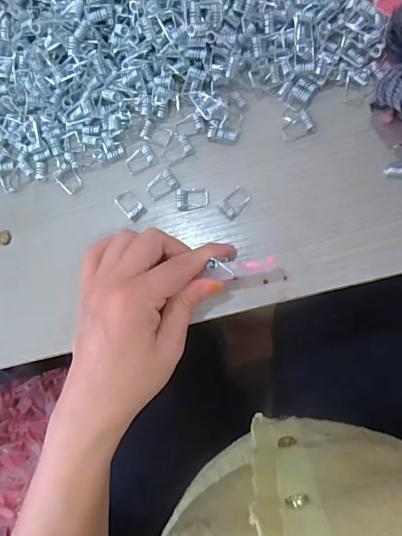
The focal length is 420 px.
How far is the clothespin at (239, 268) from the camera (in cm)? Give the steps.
Opposite edges: (204, 269), (275, 267)
True size ≈ 4.6 cm
Apparent size = √((275 − 204)² + (269 − 267)²) = 71 px
Distance from the camera = focal length × true size / apparent size = 420 × 4.6 / 71 = 27.2 cm
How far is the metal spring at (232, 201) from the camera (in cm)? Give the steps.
Opposite edges: (222, 214), (247, 192)
True size ≈ 2.4 cm
Apparent size = √((247 − 222)² + (214 − 192)²) = 33 px
Distance from the camera = focal length × true size / apparent size = 420 × 2.4 / 33 = 30.5 cm
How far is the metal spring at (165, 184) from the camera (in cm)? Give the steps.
Opposite edges: (149, 195), (175, 176)
True size ≈ 2.3 cm
Apparent size = √((175 − 149)² + (195 − 176)²) = 32 px
Distance from the camera = focal length × true size / apparent size = 420 × 2.3 / 32 = 30.2 cm
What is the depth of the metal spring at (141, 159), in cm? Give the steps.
Opposite edges: (127, 167), (153, 152)
True size ≈ 2.2 cm
Apparent size = √((153 − 127)² + (167 − 152)²) = 30 px
Distance from the camera = focal length × true size / apparent size = 420 × 2.2 / 30 = 30.8 cm
